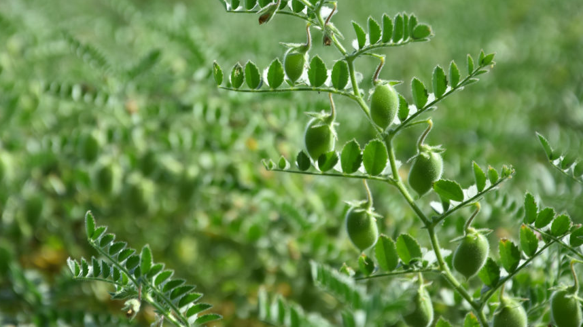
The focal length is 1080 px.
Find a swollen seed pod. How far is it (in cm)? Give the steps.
Pixel: (471, 253)
Opposite edges: (463, 275), (479, 233)
Span in the image = √((479 - 463)² + (275 - 233)²) = 45 px
True span ≈ 2.2 cm
Depth = focal length × true span / span in the image = 1080 × 2.2 / 45 = 52.8 cm
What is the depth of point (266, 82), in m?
0.562
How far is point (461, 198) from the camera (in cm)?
52.8
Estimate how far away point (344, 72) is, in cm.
53.0
